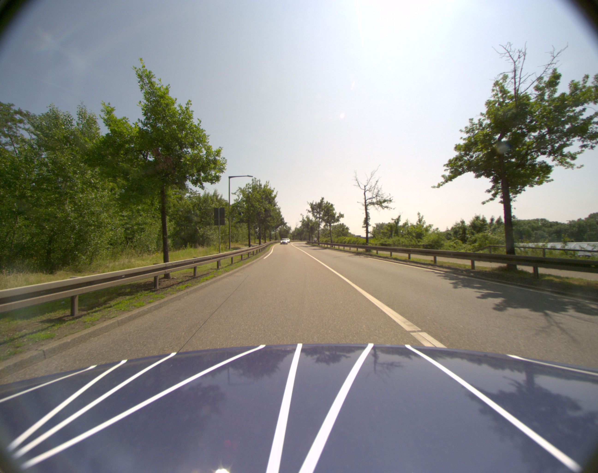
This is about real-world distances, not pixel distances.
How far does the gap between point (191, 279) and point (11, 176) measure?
27.2 feet

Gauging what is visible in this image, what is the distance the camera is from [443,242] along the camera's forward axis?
15744mm

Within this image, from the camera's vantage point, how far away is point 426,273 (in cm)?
905

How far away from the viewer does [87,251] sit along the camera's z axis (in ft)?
31.2

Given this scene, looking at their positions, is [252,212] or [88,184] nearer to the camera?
[88,184]

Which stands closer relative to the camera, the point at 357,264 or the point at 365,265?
the point at 365,265

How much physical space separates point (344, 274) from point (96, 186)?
482 inches

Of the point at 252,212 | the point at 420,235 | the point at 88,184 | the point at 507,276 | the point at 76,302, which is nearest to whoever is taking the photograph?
the point at 76,302

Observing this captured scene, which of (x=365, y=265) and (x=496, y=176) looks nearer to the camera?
(x=496, y=176)

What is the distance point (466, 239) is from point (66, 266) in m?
25.7

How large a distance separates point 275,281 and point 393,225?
2119 cm

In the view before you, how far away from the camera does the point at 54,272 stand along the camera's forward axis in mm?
8859

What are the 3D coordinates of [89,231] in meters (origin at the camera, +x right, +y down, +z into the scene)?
(-9.44, -0.32, 9.41)

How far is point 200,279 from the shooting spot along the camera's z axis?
806 cm

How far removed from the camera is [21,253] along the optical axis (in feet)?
30.1

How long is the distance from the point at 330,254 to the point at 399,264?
8.37 m

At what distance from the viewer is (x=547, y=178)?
756cm

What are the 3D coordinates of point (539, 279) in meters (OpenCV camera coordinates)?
(7.82, 1.31, 6.86)

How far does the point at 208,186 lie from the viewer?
304 inches

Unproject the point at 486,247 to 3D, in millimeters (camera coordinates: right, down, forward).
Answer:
(11188, 542, 12584)

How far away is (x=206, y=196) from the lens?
23.1 metres

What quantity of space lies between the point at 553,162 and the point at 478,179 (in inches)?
79.7

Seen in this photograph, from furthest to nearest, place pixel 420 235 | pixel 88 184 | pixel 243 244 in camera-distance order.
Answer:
pixel 243 244, pixel 420 235, pixel 88 184
